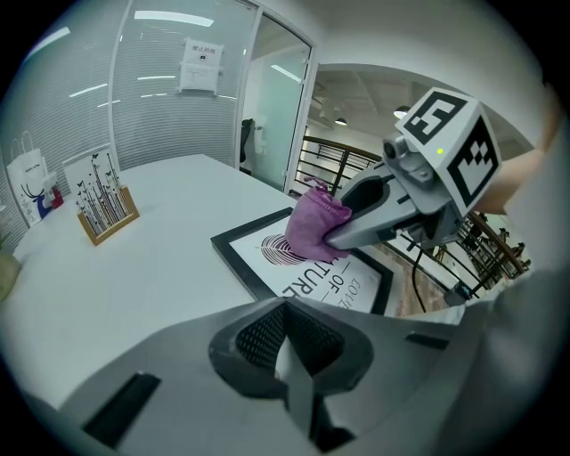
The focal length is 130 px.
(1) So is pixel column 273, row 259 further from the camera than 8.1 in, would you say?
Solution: no
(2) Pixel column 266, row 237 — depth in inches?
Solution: approximately 7.2 in
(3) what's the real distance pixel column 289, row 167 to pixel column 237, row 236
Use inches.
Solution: approximately 90.4 in
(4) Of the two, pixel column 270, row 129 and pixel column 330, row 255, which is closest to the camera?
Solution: pixel column 330, row 255
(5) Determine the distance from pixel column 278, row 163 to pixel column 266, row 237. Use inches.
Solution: approximately 95.7 in
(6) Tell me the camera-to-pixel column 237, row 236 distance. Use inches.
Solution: approximately 6.7 in
